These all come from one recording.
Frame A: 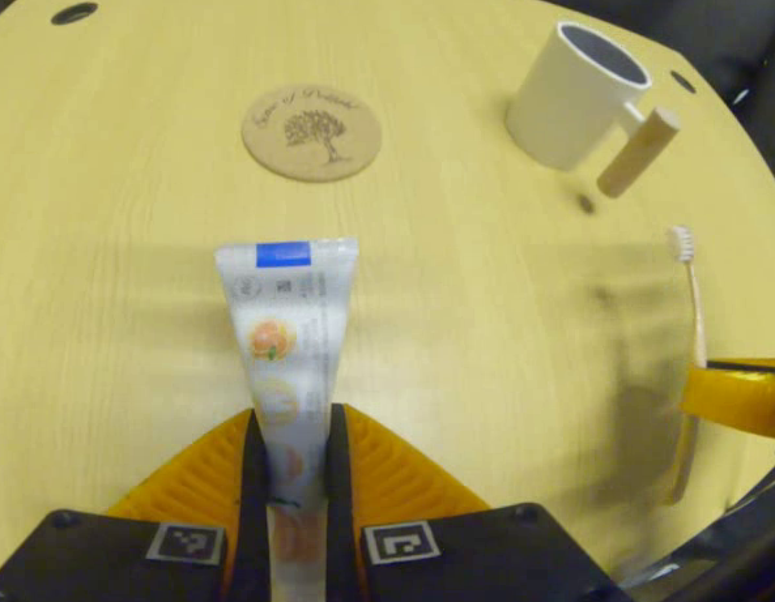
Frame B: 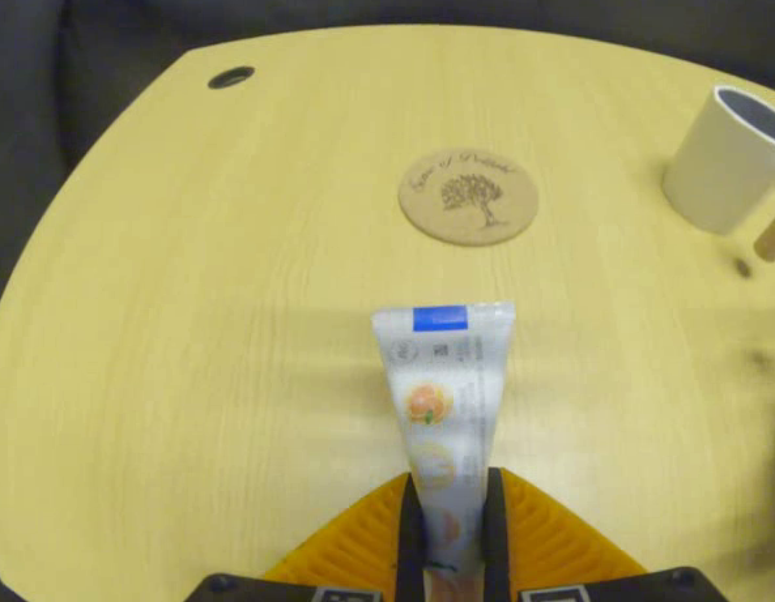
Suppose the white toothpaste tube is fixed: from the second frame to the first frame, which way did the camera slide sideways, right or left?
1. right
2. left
1
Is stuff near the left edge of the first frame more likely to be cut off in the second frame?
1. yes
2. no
2
